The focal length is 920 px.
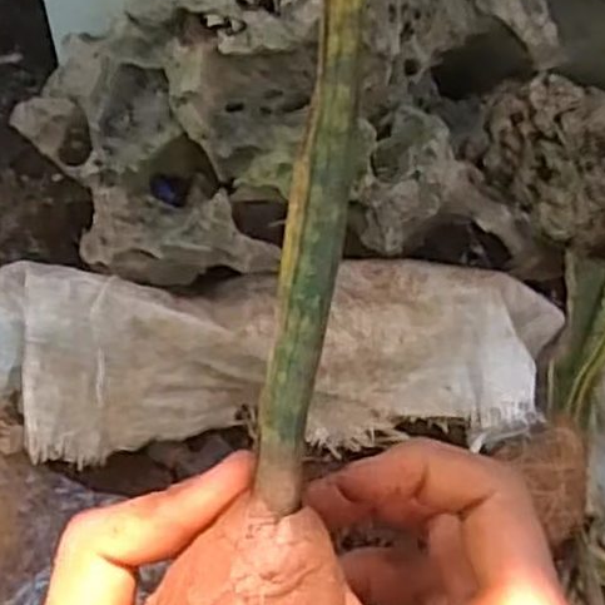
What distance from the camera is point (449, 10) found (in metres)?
0.708

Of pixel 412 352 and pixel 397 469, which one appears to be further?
pixel 412 352

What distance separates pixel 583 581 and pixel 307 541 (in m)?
0.553

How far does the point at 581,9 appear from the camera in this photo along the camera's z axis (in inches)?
31.87

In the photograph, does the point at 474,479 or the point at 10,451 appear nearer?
the point at 474,479

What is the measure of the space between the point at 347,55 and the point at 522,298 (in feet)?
1.765

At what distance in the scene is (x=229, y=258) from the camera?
67.1 cm

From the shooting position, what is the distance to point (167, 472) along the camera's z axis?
2.353ft

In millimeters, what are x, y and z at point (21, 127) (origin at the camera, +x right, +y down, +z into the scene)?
(-224, -140, 727)

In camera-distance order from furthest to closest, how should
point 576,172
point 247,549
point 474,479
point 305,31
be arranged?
1. point 576,172
2. point 305,31
3. point 474,479
4. point 247,549

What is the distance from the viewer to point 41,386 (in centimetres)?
63.0

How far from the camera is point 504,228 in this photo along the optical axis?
70.4 cm

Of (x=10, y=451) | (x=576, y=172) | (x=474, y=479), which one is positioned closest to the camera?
(x=474, y=479)

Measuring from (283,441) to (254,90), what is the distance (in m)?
0.482

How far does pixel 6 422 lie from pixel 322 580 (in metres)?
0.515

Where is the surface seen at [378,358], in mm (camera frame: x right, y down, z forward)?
(58, 42, 700)

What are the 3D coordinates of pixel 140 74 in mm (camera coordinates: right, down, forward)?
(-120, -170, 677)

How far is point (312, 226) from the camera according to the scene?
0.732ft

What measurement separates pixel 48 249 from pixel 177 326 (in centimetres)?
26.9

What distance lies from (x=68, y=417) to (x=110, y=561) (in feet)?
1.458

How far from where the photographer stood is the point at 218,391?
688 millimetres

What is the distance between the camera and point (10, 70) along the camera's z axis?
91.0cm

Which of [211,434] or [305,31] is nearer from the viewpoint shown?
[305,31]
